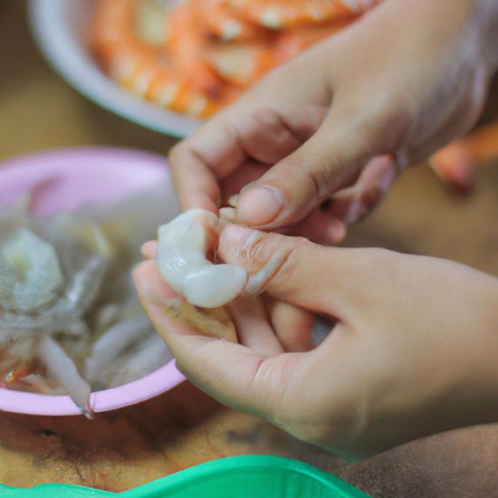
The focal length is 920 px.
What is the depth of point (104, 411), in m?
0.36
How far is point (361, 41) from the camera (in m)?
0.43
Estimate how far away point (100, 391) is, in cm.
37.1
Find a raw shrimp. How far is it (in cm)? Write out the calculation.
Pixel: (198, 265)
Endpoints: (158, 231), (251, 294)
Size in the image = √((251 - 158)² + (294 - 231)²) = 112 px
True size ≈ 4.2 cm
Depth = focal length × true size / size in the image = 920 × 4.2 / 112 = 34.5 cm
